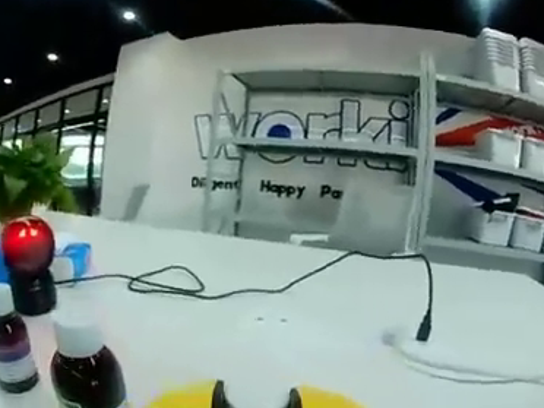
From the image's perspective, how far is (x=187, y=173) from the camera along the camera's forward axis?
9.441ft

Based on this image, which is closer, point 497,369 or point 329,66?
point 497,369

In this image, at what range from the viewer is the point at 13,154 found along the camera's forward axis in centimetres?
58.3

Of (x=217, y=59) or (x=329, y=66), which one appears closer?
(x=329, y=66)

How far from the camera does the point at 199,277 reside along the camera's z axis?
603mm

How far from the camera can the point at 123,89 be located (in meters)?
2.939

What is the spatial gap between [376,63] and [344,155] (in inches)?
35.33

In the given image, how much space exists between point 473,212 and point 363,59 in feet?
5.144

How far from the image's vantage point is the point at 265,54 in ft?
8.837

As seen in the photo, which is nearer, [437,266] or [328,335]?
[328,335]

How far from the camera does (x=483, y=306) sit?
0.497 metres

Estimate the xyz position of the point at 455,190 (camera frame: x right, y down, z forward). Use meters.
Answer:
(1.475, -0.139, 2.193)

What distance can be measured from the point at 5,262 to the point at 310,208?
237.1cm

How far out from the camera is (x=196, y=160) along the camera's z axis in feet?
9.383

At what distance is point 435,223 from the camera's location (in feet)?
7.357

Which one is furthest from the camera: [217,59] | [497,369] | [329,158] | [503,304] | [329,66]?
[217,59]

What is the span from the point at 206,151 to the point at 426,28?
7.779ft

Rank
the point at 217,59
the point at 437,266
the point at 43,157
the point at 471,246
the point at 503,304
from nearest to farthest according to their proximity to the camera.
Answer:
1. the point at 503,304
2. the point at 43,157
3. the point at 437,266
4. the point at 471,246
5. the point at 217,59

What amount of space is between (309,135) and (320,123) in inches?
5.62

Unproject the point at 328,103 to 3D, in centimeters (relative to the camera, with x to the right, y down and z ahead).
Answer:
(47.7, -86.8, 252.9)

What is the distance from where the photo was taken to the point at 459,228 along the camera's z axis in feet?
7.089

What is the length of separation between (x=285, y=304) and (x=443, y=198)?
7.269 ft

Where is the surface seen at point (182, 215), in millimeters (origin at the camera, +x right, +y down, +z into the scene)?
(-862, 104, 2896)
